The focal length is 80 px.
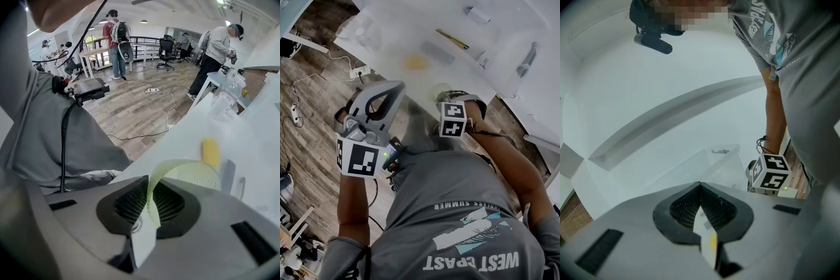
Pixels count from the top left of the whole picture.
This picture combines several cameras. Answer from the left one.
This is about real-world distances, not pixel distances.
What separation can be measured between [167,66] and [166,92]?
6.204ft

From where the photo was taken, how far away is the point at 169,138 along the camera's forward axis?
0.215 metres

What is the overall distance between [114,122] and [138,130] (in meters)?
0.381

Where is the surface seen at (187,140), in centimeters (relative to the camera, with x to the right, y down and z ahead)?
(13.5, 0.3, 21.0)

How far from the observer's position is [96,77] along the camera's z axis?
1897mm

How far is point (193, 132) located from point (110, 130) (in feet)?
3.506

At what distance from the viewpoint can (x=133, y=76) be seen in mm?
1846

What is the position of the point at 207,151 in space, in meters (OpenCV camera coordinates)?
(0.185, 0.034, 0.184)

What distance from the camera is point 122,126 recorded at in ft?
3.753

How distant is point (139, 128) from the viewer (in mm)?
1128

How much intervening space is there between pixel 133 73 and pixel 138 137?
76.88 inches

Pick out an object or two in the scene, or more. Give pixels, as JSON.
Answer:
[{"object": "cup", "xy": [185, 174]}, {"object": "white table", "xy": [272, 164]}]

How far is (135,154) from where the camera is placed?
3.204ft

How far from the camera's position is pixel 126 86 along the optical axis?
1.599m

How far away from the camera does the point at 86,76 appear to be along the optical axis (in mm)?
1991

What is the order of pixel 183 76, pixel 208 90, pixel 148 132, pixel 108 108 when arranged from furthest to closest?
pixel 183 76, pixel 208 90, pixel 108 108, pixel 148 132

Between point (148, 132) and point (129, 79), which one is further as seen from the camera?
point (129, 79)

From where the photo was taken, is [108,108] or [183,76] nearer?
[108,108]
